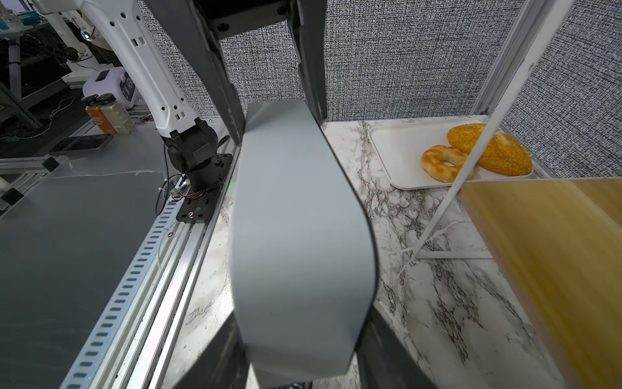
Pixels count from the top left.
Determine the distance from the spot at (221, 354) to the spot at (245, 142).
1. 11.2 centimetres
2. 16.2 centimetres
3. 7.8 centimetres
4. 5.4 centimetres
3
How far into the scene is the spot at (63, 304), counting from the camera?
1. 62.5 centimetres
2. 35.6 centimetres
2
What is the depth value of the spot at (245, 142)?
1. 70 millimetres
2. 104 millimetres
2
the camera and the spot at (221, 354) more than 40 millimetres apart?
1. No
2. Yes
2
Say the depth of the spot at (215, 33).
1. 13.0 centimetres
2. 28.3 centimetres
1
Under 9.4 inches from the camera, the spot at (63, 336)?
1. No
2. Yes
1
